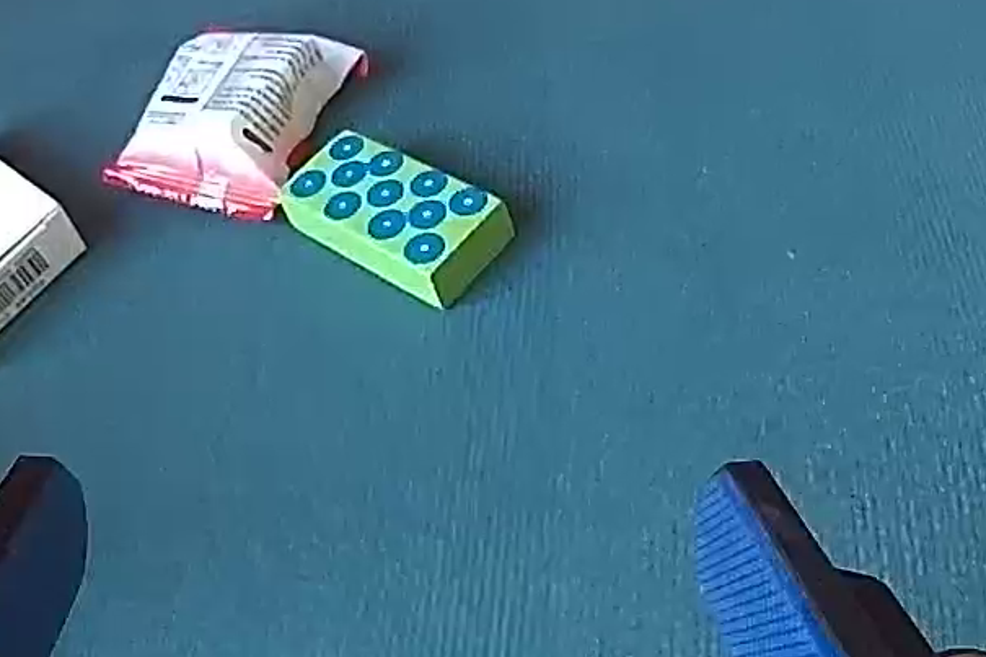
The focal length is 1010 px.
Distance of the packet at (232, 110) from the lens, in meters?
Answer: 0.291 m
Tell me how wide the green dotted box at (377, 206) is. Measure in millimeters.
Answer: 33 mm
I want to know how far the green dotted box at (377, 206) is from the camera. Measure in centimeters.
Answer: 26.0 cm
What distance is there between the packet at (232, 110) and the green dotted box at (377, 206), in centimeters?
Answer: 6.0 cm
